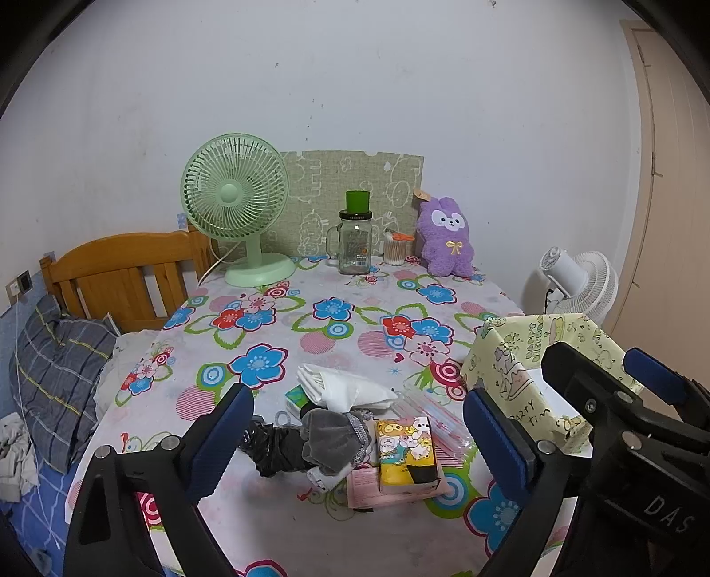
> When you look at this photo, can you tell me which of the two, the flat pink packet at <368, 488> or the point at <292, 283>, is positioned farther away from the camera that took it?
point at <292, 283>
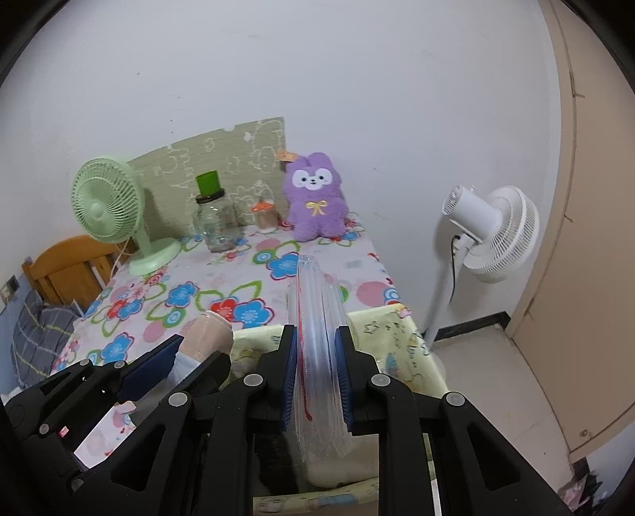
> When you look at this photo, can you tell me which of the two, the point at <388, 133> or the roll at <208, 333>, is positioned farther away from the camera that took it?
point at <388, 133>
